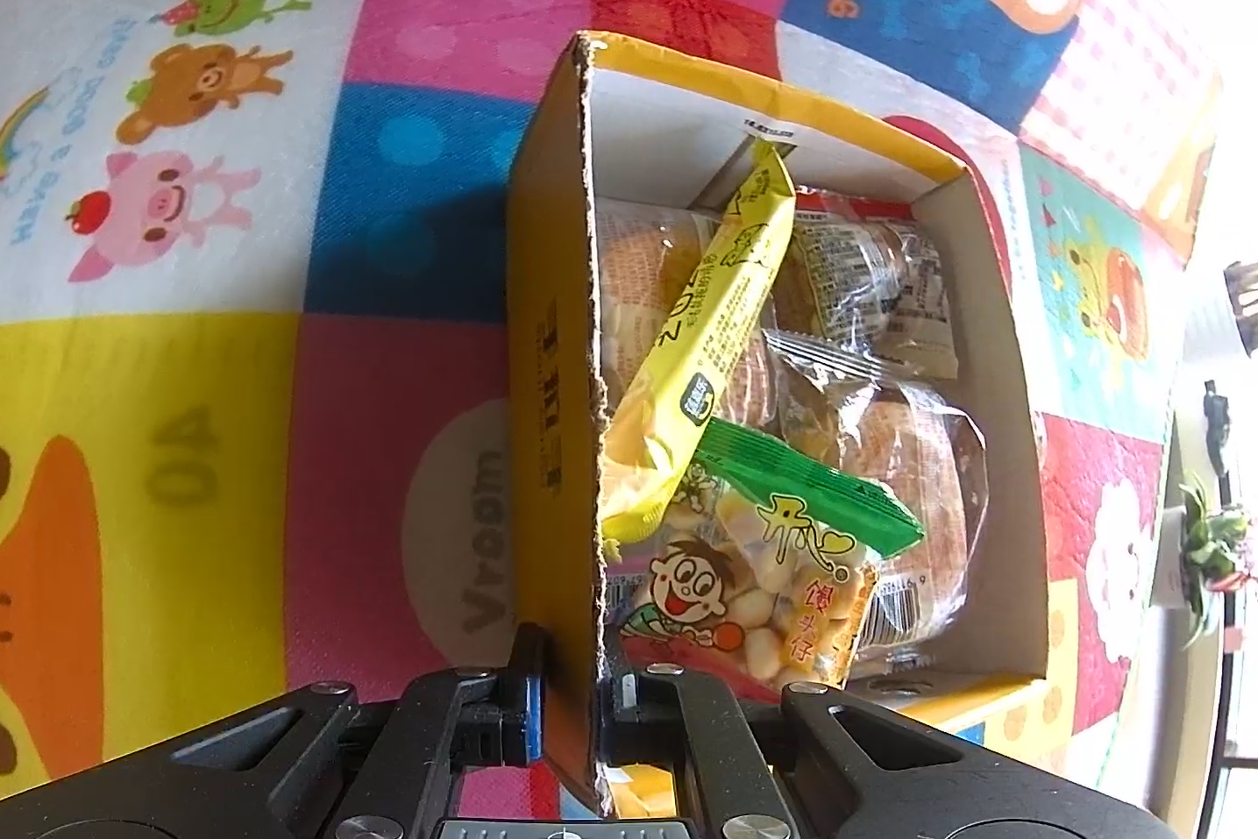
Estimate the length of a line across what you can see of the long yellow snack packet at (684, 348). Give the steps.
True size ≈ 2.0 cm
Endpoints: (657, 335), (730, 372)
Size in pixels = √((730 - 657)² + (372 - 335)²) = 82 px
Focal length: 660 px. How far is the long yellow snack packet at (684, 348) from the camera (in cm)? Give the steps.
Distance = focal length × true size / size in pixels = 660 × 2.0 / 82 = 16.1 cm
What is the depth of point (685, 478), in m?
0.165
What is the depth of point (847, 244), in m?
0.197
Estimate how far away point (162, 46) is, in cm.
18.6
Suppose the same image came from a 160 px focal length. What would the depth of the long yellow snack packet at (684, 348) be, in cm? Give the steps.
Distance = focal length × true size / size in pixels = 160 × 2.0 / 82 = 3.9 cm
